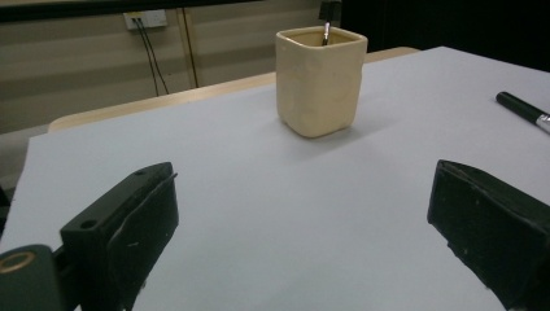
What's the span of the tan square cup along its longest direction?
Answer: roughly 13.6 centimeters
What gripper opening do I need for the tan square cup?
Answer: roughly 9.6 centimeters
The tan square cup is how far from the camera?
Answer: roughly 27.9 centimeters
